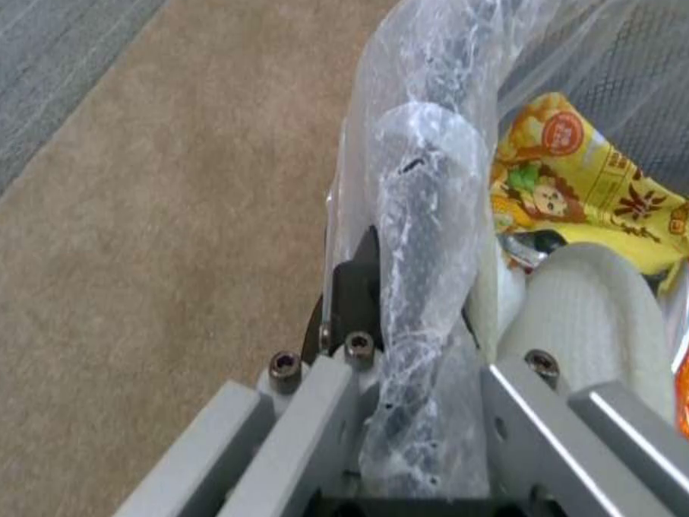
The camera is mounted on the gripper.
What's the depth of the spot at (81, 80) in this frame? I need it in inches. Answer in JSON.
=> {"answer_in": 21.4}
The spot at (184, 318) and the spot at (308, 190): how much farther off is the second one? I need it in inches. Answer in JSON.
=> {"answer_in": 3.9}
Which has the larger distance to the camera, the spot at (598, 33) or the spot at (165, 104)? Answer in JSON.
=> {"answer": "spot at (165, 104)"}
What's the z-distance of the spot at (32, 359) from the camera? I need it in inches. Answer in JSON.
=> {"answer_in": 14.7}
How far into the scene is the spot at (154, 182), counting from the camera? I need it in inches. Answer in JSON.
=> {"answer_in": 19.0}
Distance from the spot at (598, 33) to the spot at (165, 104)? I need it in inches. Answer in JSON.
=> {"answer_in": 21.2}
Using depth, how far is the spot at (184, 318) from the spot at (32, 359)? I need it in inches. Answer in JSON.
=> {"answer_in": 5.7}
